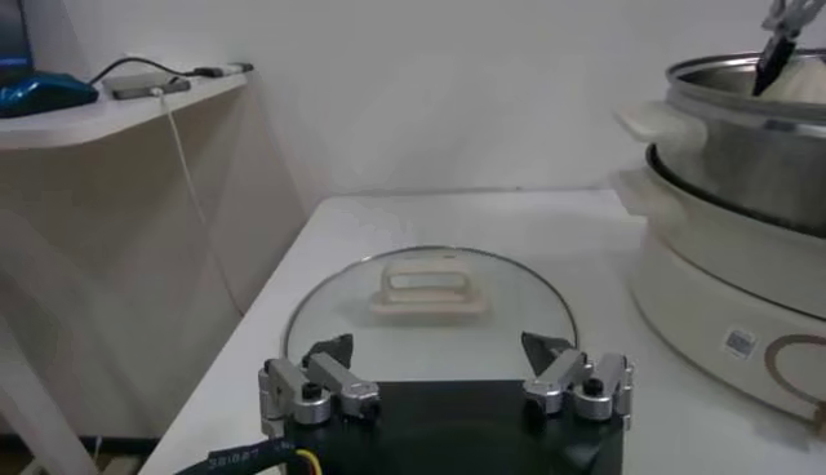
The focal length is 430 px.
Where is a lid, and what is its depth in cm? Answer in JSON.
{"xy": [436, 307], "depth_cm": 40.2}
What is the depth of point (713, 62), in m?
0.41
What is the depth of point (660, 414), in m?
0.32
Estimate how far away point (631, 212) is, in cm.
34.4
